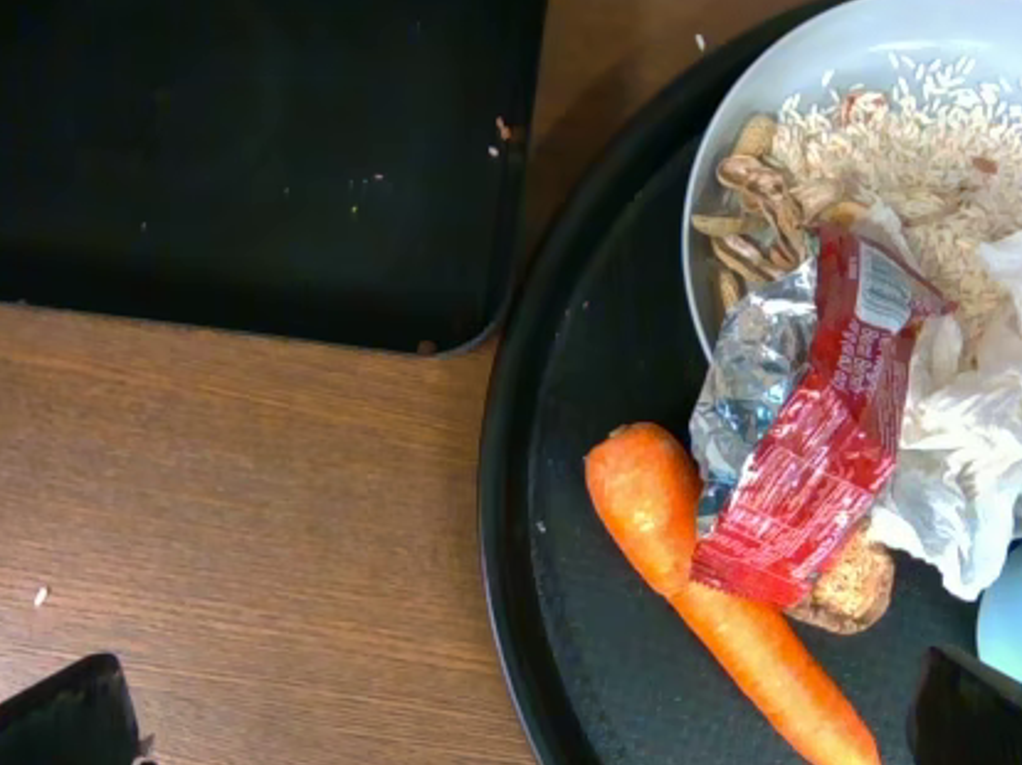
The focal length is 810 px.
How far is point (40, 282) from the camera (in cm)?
27.2
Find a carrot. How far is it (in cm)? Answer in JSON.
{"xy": [643, 484], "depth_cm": 23.5}
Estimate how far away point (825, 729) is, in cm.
23.8
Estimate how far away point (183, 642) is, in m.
0.258
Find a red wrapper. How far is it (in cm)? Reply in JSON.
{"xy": [818, 467], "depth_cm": 21.0}
